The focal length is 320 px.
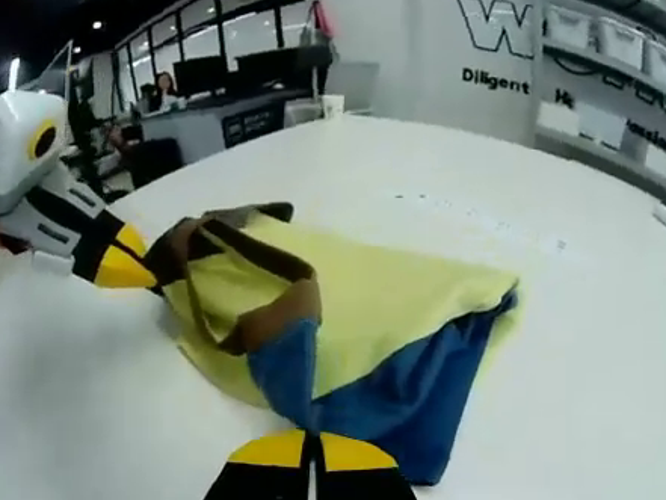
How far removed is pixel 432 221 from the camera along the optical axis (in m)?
0.379

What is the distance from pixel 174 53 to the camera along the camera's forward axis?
13.033 ft

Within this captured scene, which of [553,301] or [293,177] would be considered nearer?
[553,301]

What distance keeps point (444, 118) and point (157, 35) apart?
484.8cm

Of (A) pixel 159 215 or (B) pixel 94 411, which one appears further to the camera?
(A) pixel 159 215

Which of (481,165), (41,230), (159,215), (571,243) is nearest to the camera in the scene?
(41,230)

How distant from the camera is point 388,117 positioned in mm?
2346

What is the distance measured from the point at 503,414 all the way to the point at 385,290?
0.137 meters

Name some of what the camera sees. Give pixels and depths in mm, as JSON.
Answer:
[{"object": "garment", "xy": [376, 308], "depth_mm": 244}]

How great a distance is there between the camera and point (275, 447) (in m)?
0.083

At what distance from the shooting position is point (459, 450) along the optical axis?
0.494ft

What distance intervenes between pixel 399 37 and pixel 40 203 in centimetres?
247.6

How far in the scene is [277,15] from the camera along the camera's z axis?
2.971 metres

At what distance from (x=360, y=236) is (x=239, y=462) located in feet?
0.964

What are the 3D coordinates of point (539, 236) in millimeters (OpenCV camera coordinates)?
(268, -25, 352)

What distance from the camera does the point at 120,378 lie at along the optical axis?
0.194 meters

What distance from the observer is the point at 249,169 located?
0.574 m

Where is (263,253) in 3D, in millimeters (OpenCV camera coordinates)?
(-46, 2, 211)
